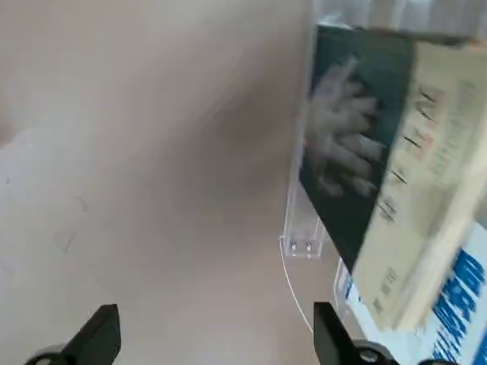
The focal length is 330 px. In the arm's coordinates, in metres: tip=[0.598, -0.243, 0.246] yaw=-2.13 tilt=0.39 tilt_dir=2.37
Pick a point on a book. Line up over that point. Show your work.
Book: at (352, 137)
Where the gripper would land: (248, 135)
Offset right in the image ~ 0.084 m
Offset up in the image ~ 0.037 m
Image right, in the arm's axes = (cos(yaw), sin(yaw)) = (cos(-2.13), sin(-2.13)) = (-0.531, -0.848)
Image up, in the arm's axes = (-sin(yaw), cos(yaw)) = (0.848, -0.531)
Move = offset right * image right + offset up * image up = 0.084 * (-0.531, -0.848) + 0.037 * (0.848, -0.531) = (-0.013, -0.091) m
New position = tip + move = (0.598, -0.243) + (-0.013, -0.091) = (0.585, -0.334) m
Distance to move = sqrt((-0.013)**2 + (-0.091)**2) = 0.092 m
Lined up already (within 0.02 m)? 0.092 >= 0.02, so no
